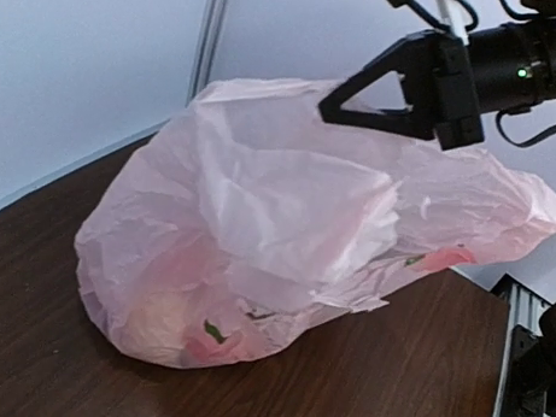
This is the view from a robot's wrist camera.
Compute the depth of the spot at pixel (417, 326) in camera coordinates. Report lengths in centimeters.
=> 51.8 cm.
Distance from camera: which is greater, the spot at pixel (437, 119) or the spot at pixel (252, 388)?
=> The spot at pixel (252, 388).
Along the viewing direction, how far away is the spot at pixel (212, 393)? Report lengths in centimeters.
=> 37.9 cm.
